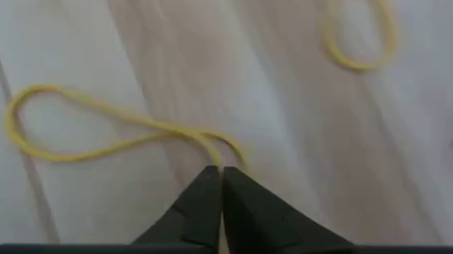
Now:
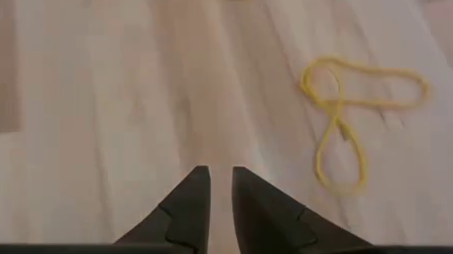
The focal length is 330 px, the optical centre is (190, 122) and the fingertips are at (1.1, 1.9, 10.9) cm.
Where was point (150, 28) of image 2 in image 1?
out of view
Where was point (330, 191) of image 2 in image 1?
[347, 66]
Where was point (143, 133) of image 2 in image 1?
[64, 32]
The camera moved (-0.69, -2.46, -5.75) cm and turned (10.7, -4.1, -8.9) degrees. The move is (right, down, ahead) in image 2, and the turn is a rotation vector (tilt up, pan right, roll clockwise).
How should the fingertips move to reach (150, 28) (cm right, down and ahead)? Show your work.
Match in image 1: out of view, so can't triangulate
Estimated depth ~ 21.3 cm
Right of the camera = (x - centre x) * depth / focal length = (150 - 190) * 21.3 / 330 = -2.6 cm
Down from the camera = (y - centre y) * depth / focal length = (28 - 122) * 21.3 / 330 = -6.1 cm
Offset = (right, down, depth) - fingertips = (-2.6, -6.1, 21.3) - (1.1, 1.9, 10.9) = (-3.7, -8.0, 10.4) cm
Between the fingers? no
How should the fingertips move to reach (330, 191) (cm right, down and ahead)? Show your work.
Match in image 1: (347, 66)
Lens distortion: small
Corrected for the turn = (347, 66) rotated by (-10.7, 4.1, 8.9) degrees = (378, 154)
Parallax in x = 378 - 330 = 48 px
Pixels from centre = 378 - 190 = 188 px
Depth = (focal length * move right - pixels from centre * move ahead) / parallax = (330 * (-0.69) - 188 * (-5.75)) / 48 = (-227.7 - (-1081)) / 48 = 853.3 / 48 = 17.8 cm
Right of the camera = (x - centre x) * depth / focal length = (330 - 190) * 17.8 / 330 = 7.6 cm
Down from the camera = (y - centre y) * depth / focal length = (191 - 122) * 17.8 / 330 = 3.7 cm
Offset = (right, down, depth) - fingertips = (7.6, 3.7, 17.8) - (1.1, 1.9, 10.9) = (6.5, 1.8, 6.9) cm
Between the fingers? no
